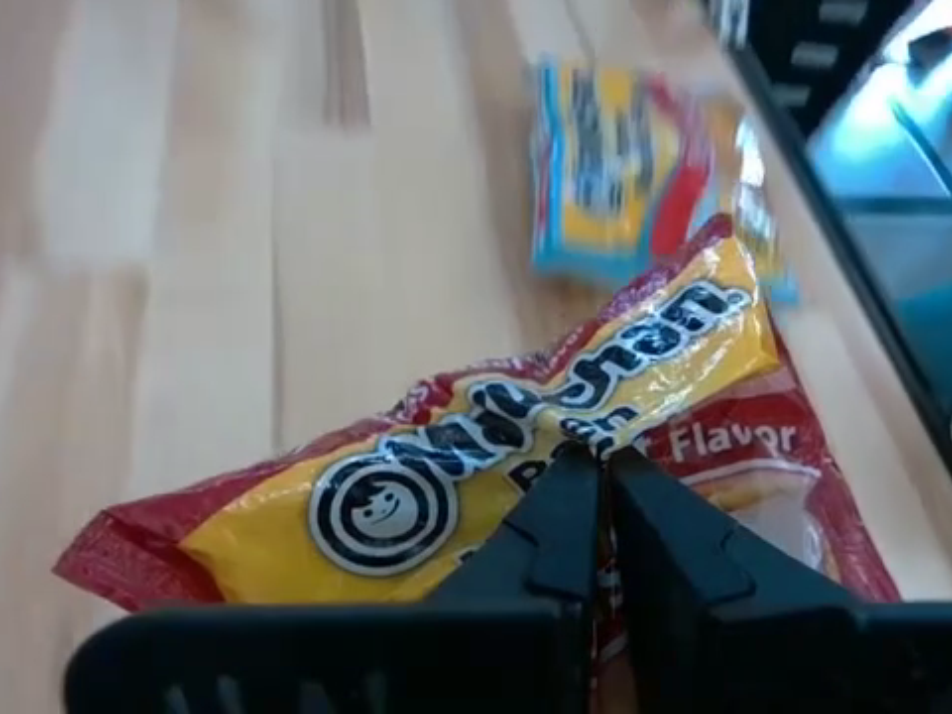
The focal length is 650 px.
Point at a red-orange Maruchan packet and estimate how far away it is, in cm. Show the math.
Location: (346, 522)
Opposite edges: (160, 602), (764, 314)
Apparent span = sqrt((764 - 160)^2 + (602 - 314)^2) = 669 px
Real span: about 11.2 cm
Distance = focal length * real span / apparent span = 650 * 11.2 / 669 = 10.9 cm
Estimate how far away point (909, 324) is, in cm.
32.4
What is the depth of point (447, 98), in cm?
33.2
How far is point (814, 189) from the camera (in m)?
0.365
